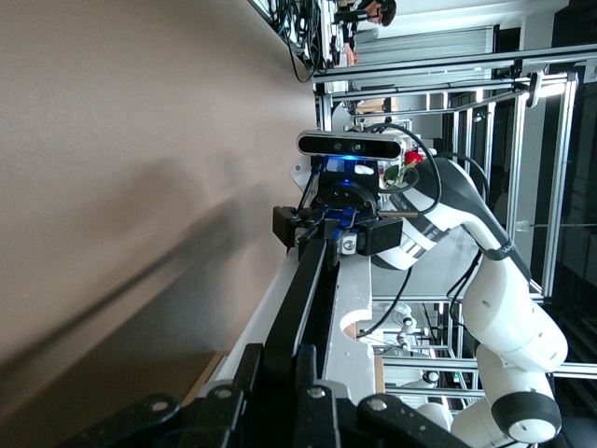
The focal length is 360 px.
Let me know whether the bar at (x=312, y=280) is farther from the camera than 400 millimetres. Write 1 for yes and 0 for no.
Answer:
0
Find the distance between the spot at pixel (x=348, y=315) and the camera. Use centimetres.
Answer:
about 23.3 centimetres
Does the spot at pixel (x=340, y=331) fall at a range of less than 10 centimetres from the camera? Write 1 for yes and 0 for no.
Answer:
0
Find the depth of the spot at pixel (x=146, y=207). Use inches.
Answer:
about 12.9 inches
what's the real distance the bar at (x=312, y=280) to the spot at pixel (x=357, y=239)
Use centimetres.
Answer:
about 11.0 centimetres
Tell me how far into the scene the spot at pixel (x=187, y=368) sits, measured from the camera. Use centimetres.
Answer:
about 38.8 centimetres
